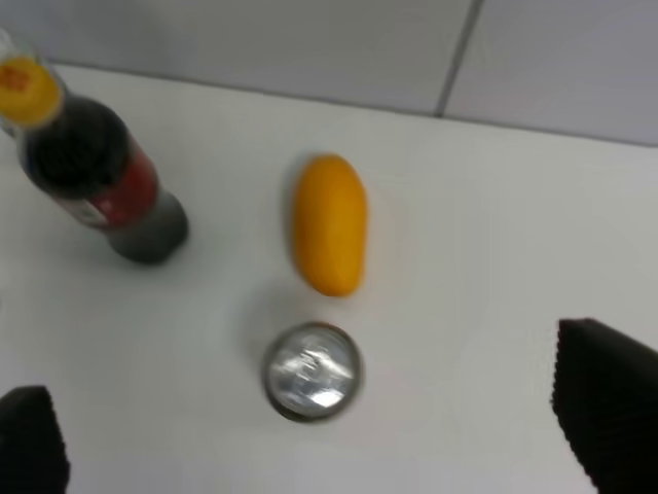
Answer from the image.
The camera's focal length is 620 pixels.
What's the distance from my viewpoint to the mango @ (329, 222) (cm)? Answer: roughly 48.2 cm
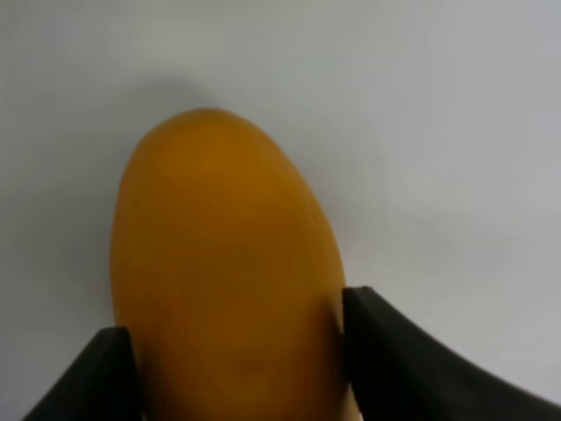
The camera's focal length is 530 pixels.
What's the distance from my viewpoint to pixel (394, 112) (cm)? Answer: roughly 17.5 cm
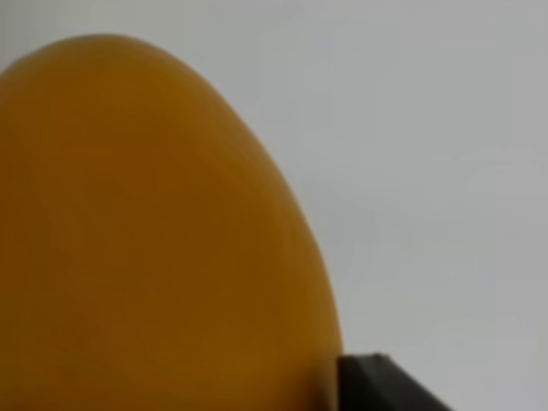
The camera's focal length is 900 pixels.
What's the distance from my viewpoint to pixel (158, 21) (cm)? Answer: roughly 26.7 cm
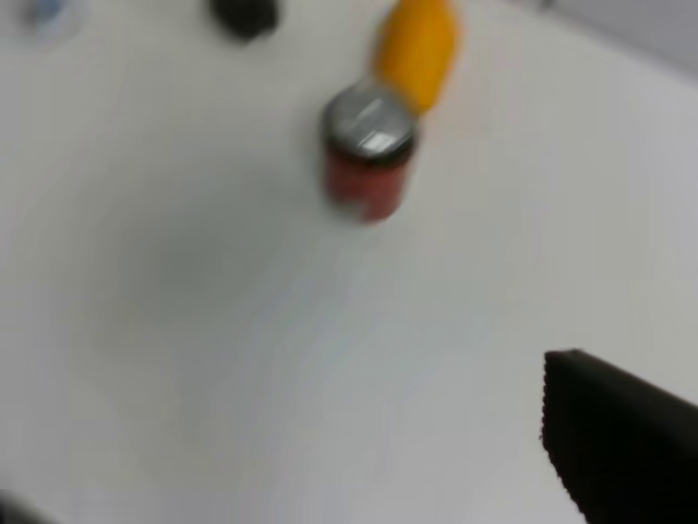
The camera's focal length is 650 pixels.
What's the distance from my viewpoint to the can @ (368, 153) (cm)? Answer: roughly 39.5 cm
